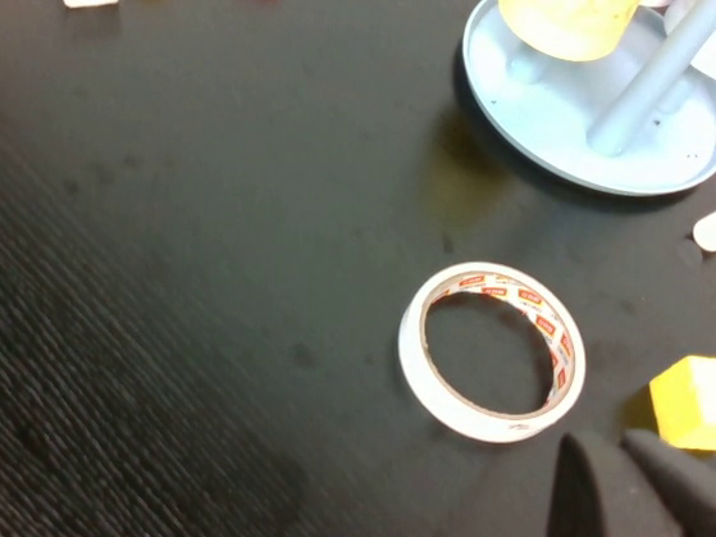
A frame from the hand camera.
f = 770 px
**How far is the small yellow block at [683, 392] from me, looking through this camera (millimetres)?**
375

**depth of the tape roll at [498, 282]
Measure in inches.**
15.7

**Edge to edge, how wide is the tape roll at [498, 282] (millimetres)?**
87

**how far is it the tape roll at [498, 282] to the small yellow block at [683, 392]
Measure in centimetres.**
10.0

